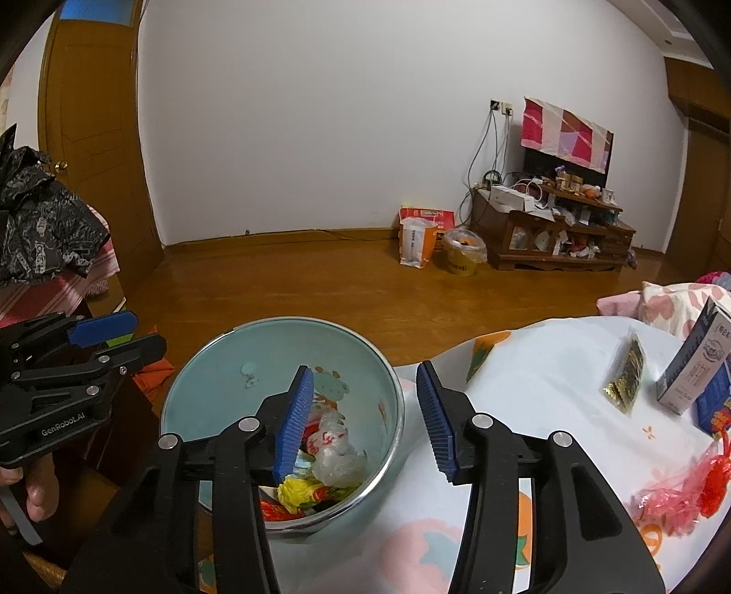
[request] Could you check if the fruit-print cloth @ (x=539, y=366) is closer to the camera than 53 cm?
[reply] Yes.
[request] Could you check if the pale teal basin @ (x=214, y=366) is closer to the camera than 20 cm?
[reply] No.
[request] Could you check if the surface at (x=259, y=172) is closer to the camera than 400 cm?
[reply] Yes.
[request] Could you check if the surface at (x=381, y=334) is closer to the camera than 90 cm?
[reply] No.
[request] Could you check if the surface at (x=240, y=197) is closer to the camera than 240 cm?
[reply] Yes.
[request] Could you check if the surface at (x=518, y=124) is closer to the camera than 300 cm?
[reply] Yes.
